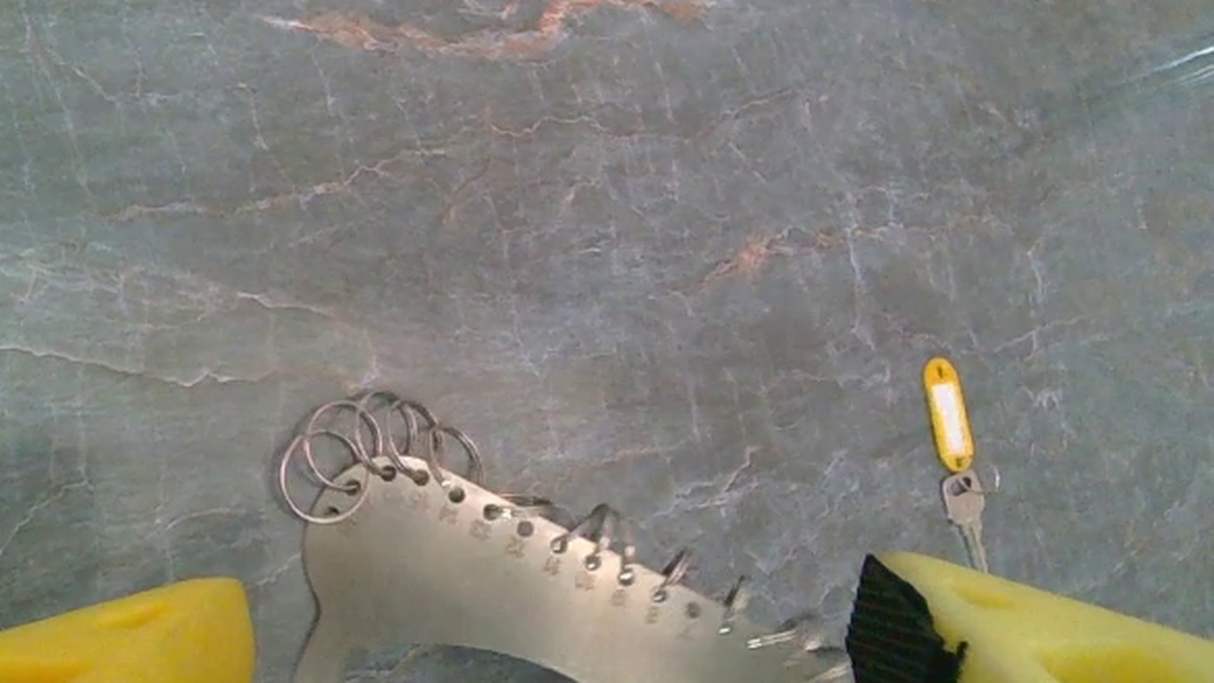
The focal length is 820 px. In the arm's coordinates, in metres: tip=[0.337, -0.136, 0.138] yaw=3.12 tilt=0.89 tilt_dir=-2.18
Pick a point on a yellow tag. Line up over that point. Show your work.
Yellow tag: at (953, 436)
Where the gripper would land: (259, 552)
Offset right in the picture: about 0.283 m
Offset up in the picture: about 0.037 m
Picture right, in the arm's axes = (cos(yaw), sin(yaw)) = (cos(3.12), sin(3.12)) = (-1.000, 0.022)
Picture up, in the arm's axes = (-sin(yaw), cos(yaw)) = (-0.022, -1.000)
Move = offset right * picture right + offset up * picture up = 0.283 * (-1.000, 0.022) + 0.037 * (-0.022, -1.000) = (-0.284, -0.031) m
New position = tip + move = (0.337, -0.136) + (-0.284, -0.031) = (0.053, -0.167) m
Length of the move = sqrt((-0.284)^2 + (-0.031)^2) = 0.286 m
Already lined up (within 0.02 m)? 0.286 >= 0.02, so no
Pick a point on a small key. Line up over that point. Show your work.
Small key: at (961, 490)
Where the gripper would land: (259, 552)
Offset right in the picture: about 0.290 m
Offset up in the picture: about 0.015 m
Picture right, in the arm's axes = (cos(yaw), sin(yaw)) = (cos(3.12), sin(3.12)) = (-1.000, 0.022)
Picture up, in the arm's axes = (-sin(yaw), cos(yaw)) = (-0.022, -1.000)
Move = offset right * picture right + offset up * picture up = 0.290 * (-1.000, 0.022) + 0.015 * (-0.022, -1.000) = (-0.290, -0.009) m
New position = tip + move = (0.337, -0.136) + (-0.290, -0.009) = (0.047, -0.145) m
Length of the move = sqrt((-0.290)^2 + (-0.009)^2) = 0.290 m
Already lined up (within 0.02 m)? 0.290 >= 0.02, so no
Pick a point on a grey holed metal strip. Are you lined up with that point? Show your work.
Grey holed metal strip: at (428, 557)
Where the gripper would land: (259, 552)
Offset right in the picture: about 0.044 m
Offset up in the picture: about -0.003 m
Picture right, in the arm's axes = (cos(yaw), sin(yaw)) = (cos(3.12), sin(3.12)) = (-1.000, 0.022)
Picture up, in the arm's axes = (-sin(yaw), cos(yaw)) = (-0.022, -1.000)
Move = offset right * picture right + offset up * picture up = 0.044 * (-1.000, 0.022) + (-0.003) * (-0.022, -1.000) = (-0.044, 0.004) m
New position = tip + move = (0.337, -0.136) + (-0.044, 0.004) = (0.293, -0.132) m
Length of the move = sqrt((-0.044)^2 + 0.004^2) = 0.044 m
Lined up (within 0.02 m)? 0.044 >= 0.02, so no
